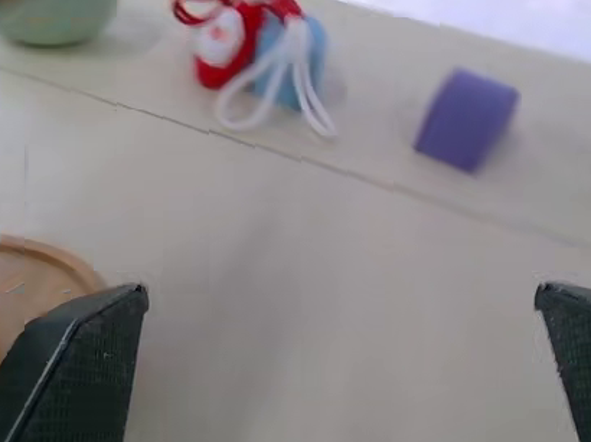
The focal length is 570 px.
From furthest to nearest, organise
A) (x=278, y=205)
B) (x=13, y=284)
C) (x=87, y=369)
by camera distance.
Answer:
(x=278, y=205)
(x=13, y=284)
(x=87, y=369)

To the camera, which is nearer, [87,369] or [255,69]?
[87,369]

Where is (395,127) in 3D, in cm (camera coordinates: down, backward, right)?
(-7.4, -46.3, 8.0)

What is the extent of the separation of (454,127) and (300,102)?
116 mm

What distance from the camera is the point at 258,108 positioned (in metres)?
0.429

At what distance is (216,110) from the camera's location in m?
0.429

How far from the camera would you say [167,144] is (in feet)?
1.323

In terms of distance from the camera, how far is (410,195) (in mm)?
390

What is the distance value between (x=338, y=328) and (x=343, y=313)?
12mm

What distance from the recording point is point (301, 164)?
0.402 metres

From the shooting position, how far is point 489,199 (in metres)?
0.400

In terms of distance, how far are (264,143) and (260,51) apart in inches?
2.86

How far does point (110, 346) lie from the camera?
0.082 meters

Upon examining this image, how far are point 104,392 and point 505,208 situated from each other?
360 millimetres

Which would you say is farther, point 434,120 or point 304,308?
point 434,120

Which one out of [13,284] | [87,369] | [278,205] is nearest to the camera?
[87,369]

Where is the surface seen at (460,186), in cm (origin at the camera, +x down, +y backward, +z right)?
(-2.4, -40.6, 11.7)

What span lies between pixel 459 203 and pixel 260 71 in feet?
0.577

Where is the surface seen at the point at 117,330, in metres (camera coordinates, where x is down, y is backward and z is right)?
(0.017, -0.085, -0.027)

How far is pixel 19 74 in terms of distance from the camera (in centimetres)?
43.8

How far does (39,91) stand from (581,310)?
425 mm

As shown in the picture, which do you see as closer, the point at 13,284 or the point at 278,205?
the point at 13,284

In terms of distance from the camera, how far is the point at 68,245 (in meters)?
0.304
